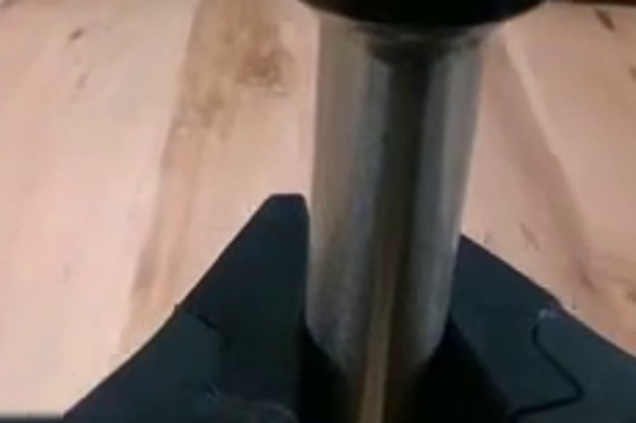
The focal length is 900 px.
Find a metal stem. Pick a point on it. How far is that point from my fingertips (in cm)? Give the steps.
Where the fingertips would meet: pixel (352, 239), depth ≈ 11.0 cm
Metal stem: pixel (394, 73), depth ≈ 6.3 cm
Forward = object depth - fingertip depth = 6.3 - 11.0 = -4.7 cm
Right of the fingertips ≈ -0.1 cm
Down from the fingertips ≈ -2.0 cm
Total distance = sqrt(forward^2 + right^2 + down^2) = sqrt((-4.7)^2 + (-0.1)^2 + (-2.0)^2) = 5.1 cm
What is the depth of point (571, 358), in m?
0.07
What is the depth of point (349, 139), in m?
0.07
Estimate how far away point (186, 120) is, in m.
0.35
